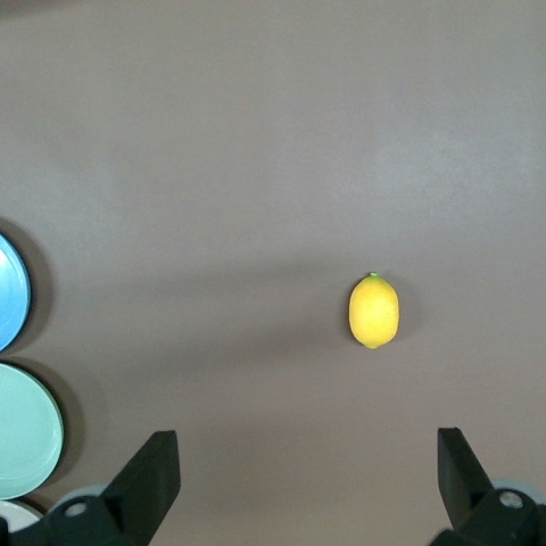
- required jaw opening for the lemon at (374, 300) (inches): 2.3
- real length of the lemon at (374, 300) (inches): 3.6
